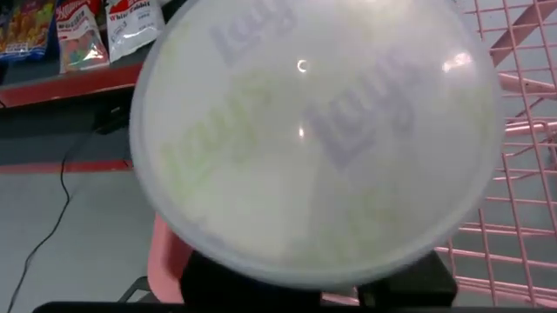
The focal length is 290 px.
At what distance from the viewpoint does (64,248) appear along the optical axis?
1153 millimetres

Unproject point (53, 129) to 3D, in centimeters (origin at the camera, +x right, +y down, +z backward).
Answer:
(-92.6, -12.2, -118.4)

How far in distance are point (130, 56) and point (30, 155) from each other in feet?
3.408

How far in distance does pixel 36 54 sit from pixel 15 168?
95.5 cm

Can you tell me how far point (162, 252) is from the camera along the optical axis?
14.2 cm

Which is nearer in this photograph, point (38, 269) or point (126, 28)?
point (126, 28)

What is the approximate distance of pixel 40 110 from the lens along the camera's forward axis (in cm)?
124.7

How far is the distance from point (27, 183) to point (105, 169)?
1.640ft

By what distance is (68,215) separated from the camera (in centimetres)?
118.4

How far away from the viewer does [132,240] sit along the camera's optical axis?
104.8cm

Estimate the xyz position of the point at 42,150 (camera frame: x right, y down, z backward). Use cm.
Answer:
(-97.2, -3.1, -118.5)

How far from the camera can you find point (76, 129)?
1134 mm

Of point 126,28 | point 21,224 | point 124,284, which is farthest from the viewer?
point 21,224

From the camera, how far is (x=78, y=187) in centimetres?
118.9

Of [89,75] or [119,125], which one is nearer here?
[89,75]

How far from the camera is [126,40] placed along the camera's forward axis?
525mm

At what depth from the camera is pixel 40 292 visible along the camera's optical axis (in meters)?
1.138

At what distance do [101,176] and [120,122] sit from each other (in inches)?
11.05

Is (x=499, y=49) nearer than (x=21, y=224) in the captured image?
Yes

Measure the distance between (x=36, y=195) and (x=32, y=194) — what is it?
0.022 meters

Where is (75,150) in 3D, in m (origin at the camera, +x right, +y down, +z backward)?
(-0.784, -0.029, -1.111)

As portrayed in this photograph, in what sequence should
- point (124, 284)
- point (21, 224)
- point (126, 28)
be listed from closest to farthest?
point (126, 28)
point (124, 284)
point (21, 224)

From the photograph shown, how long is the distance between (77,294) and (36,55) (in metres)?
0.910
